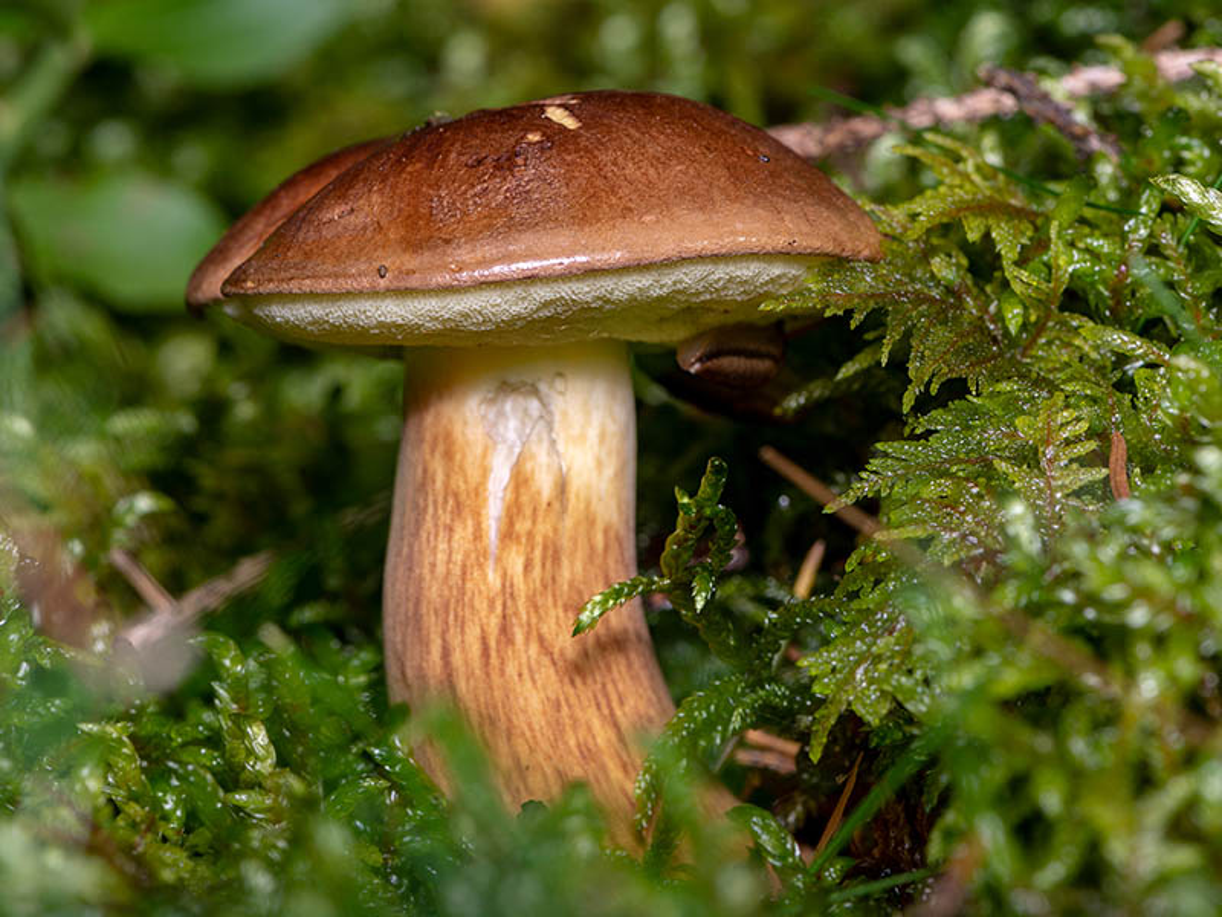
| width of the mushroom at (x=530, y=384) in scene | 0.069 metres |
| the mushroom stalk grasp width | 0.026 metres |
| the mushroom cap at (x=536, y=231) length estimate | 0.059 metres |
| the thin brown stick at (x=190, y=602) distance from viewpoint | 0.184 metres |
| farther object (the mushroom cap at (x=536, y=231) | the mushroom stalk) | the mushroom stalk |
